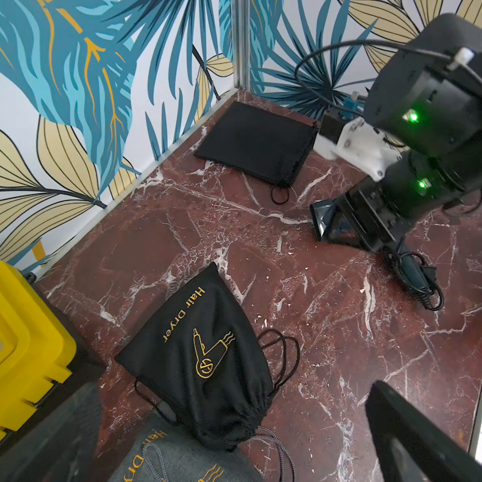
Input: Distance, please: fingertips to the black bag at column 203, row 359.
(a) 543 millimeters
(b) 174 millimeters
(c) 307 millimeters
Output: c
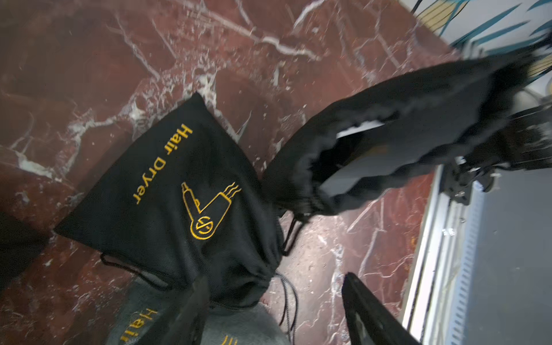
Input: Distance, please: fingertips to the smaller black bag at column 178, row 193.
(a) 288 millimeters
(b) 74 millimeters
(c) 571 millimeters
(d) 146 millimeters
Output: d
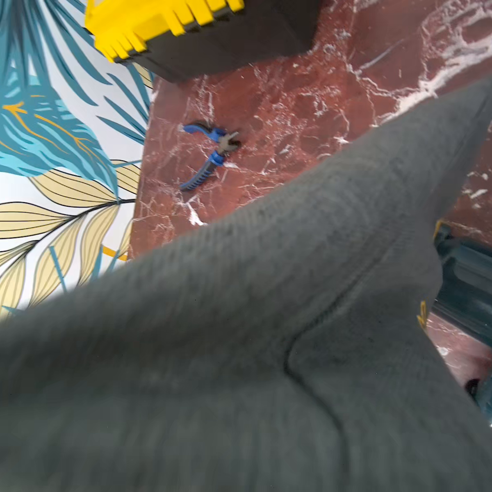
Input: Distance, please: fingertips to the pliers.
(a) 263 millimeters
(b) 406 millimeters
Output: b
